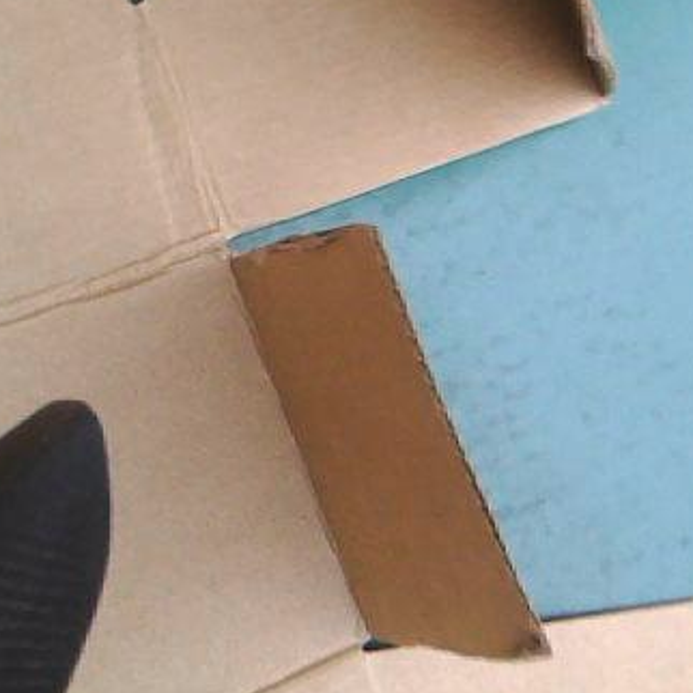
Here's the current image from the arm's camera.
The horizontal offset in the image from the tool tip to the box at (85, 9) is 8 cm left.
The picture puts the box at (85, 9) at a depth of 26 cm.
